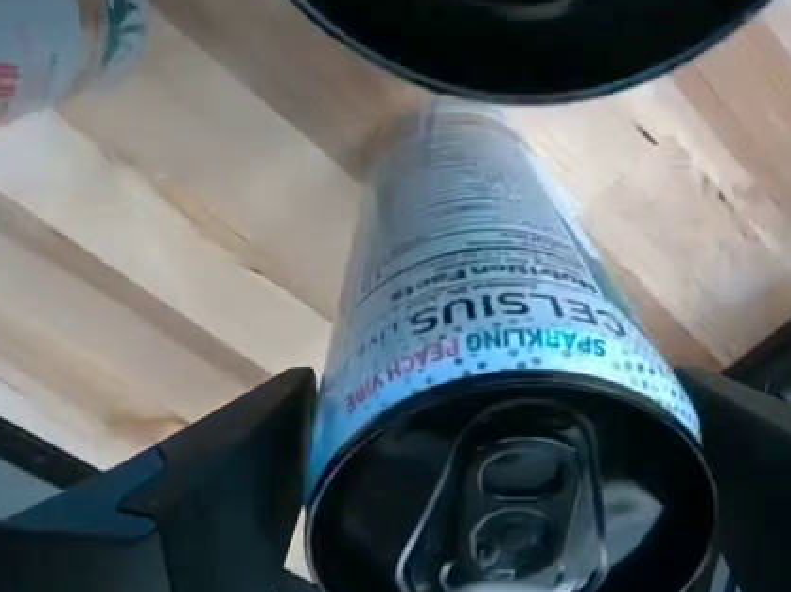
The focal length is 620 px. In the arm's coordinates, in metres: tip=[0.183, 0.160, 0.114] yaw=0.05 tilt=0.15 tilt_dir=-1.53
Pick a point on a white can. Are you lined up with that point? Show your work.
White can: pixel (477, 305)
Going straight down, the gripper lands at: (501, 389)
Gap right in the picture ≈ -0.005 m
Gap up in the picture ≈ 0.024 m
Picture right, in the arm's axes = (cos(yaw), sin(yaw)) = (cos(0.05), sin(0.05)) = (0.999, 0.050)
Picture up, in the arm's axes = (-sin(yaw), cos(yaw)) = (-0.050, 0.999)
Move = gap right × picture right + gap up × picture up = -0.005 × (0.999, 0.050) + 0.024 × (-0.050, 0.999) = (-0.006, 0.024) m
Goal = tip + move = (0.183, 0.160) + (-0.006, 0.024) = (0.177, 0.184) m
Distance to move = √((-0.006)² + 0.024²) = 0.025 m
Lined up (within 0.02 m)? 0.025 ≥ 0.02, so no
